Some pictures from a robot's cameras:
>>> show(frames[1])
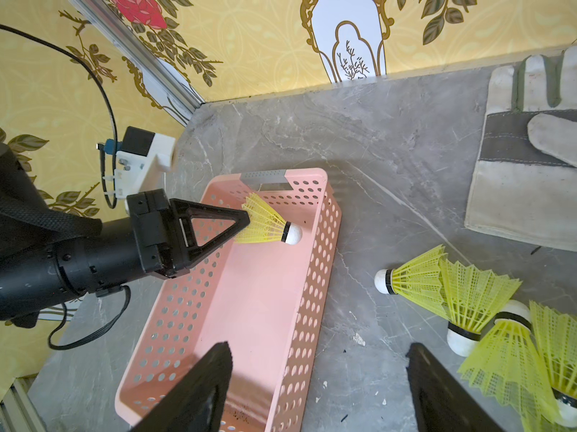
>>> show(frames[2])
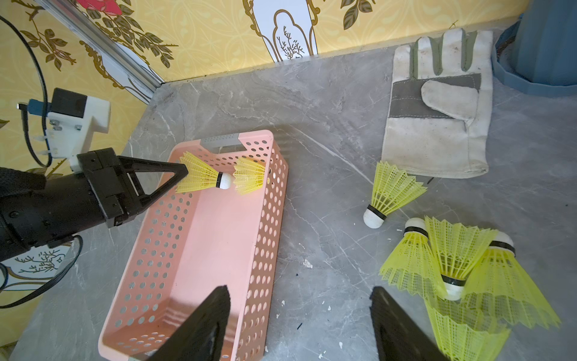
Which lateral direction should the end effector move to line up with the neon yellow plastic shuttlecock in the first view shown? right
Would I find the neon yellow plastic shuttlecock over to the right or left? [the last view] right
